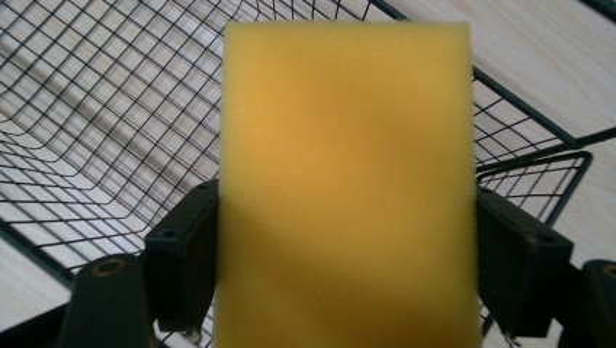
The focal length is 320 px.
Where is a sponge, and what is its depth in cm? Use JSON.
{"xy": [347, 189], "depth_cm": 7.8}
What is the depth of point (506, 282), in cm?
6.8
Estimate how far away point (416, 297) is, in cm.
7.7
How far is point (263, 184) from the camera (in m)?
0.079
